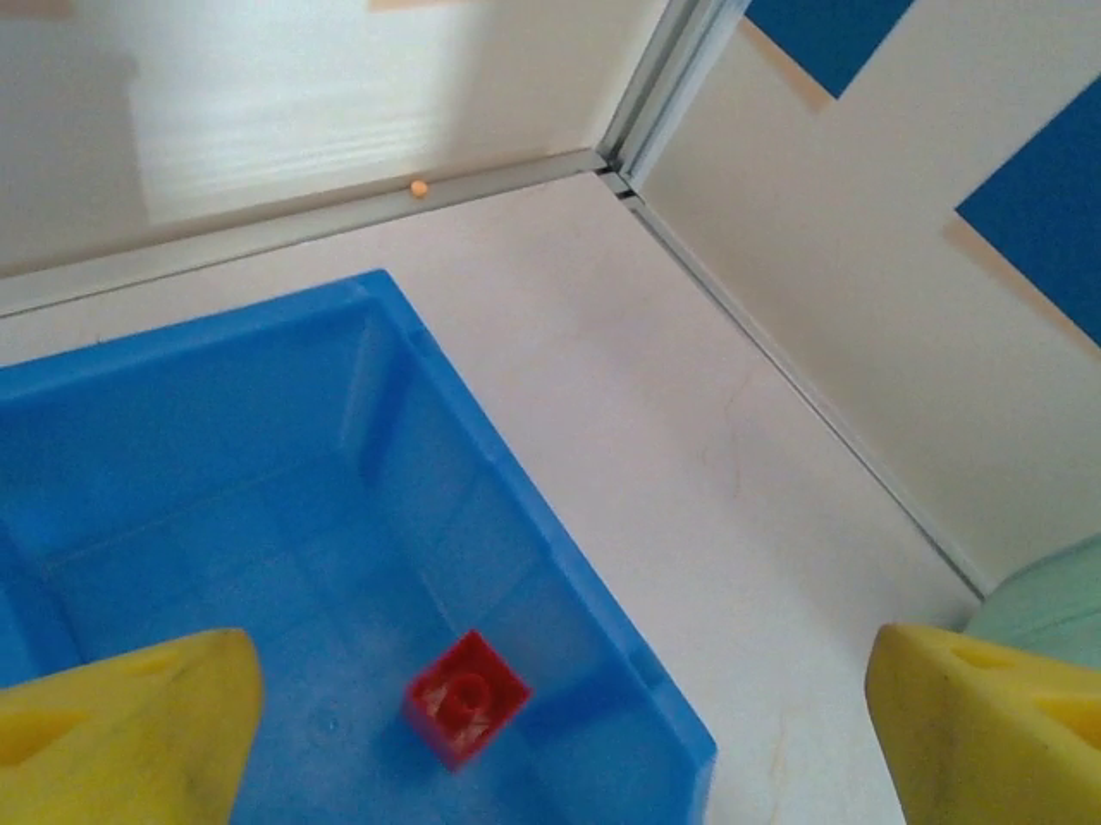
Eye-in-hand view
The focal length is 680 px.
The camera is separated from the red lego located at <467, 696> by 10.0 in.
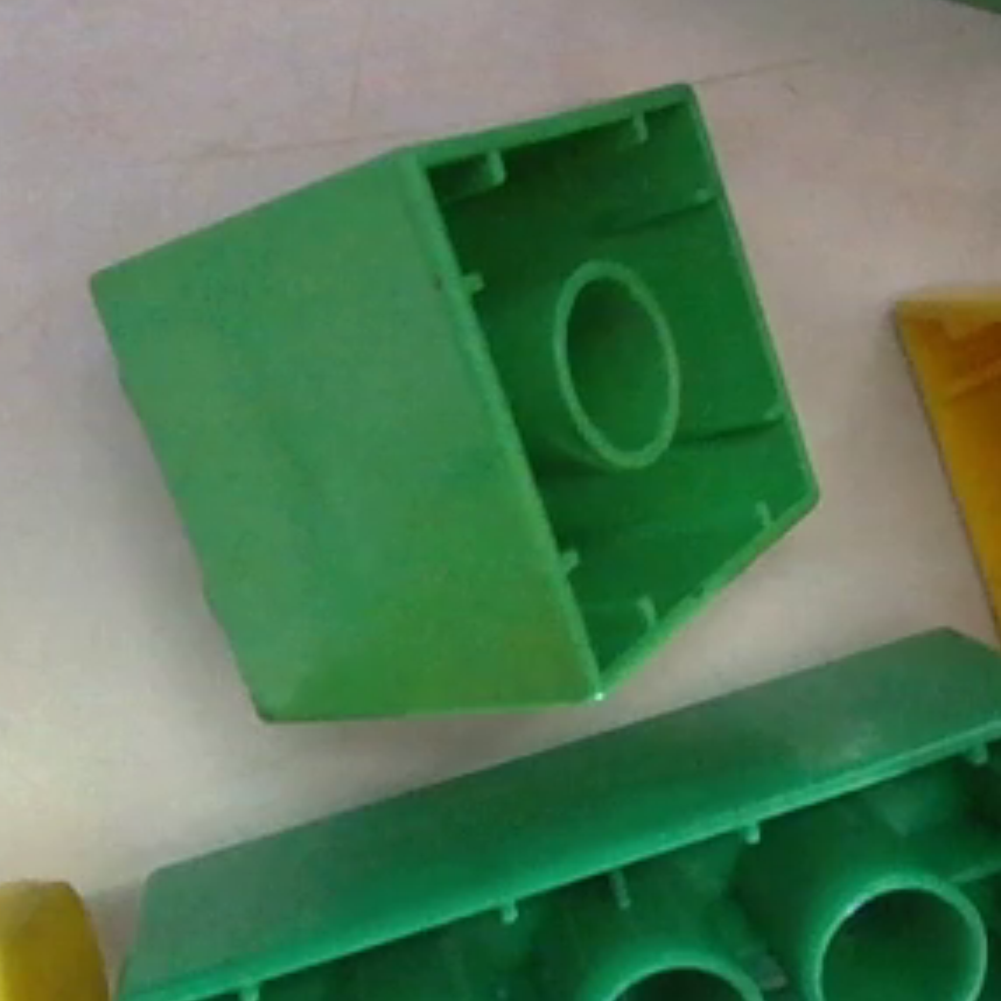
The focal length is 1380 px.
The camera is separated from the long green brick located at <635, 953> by 3.3 in.
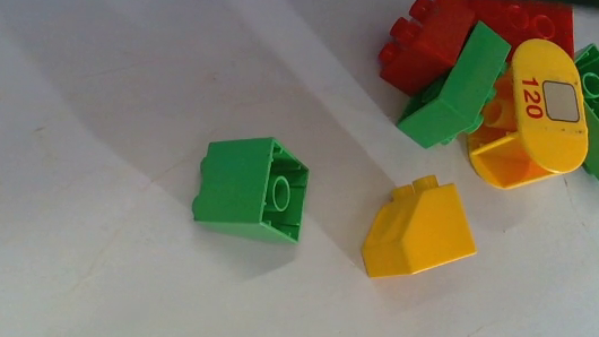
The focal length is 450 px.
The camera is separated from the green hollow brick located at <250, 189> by 6.1 in.
